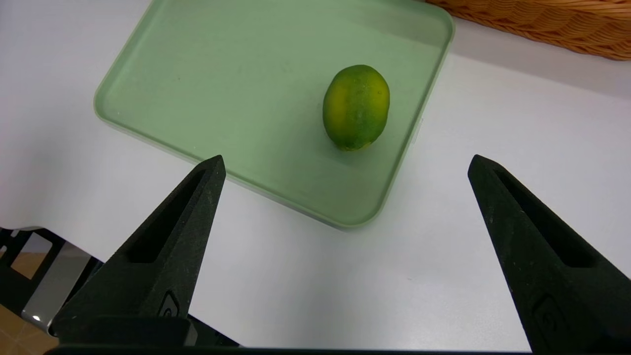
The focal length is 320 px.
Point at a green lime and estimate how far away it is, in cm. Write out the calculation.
Position in the image: (356, 107)
Edge pixels: (353, 151), (358, 64)
Apparent size = √((358 - 353)² + (151 - 64)²) = 87 px
Physical size ≈ 8.1 cm
Distance from the camera = focal length × physical size / apparent size = 320 × 8.1 / 87 = 29.8 cm
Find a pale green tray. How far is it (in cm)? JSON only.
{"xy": [236, 84], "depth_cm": 38.3}
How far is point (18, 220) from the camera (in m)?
0.384
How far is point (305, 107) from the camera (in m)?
0.361
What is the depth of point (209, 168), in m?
0.109
